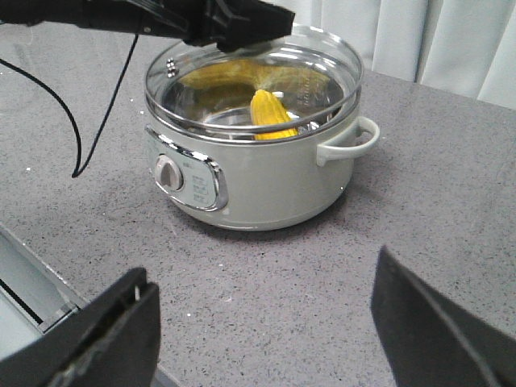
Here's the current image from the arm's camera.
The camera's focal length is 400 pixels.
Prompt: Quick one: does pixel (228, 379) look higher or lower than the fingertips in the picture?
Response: lower

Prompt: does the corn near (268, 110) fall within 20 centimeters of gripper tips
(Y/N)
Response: N

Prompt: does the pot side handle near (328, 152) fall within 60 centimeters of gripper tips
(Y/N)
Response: Y

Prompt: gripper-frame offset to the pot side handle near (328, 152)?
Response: right: 6.4 centimeters, then down: 3.2 centimeters, then forward: 26.2 centimeters

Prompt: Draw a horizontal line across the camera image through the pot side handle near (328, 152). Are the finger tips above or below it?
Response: below

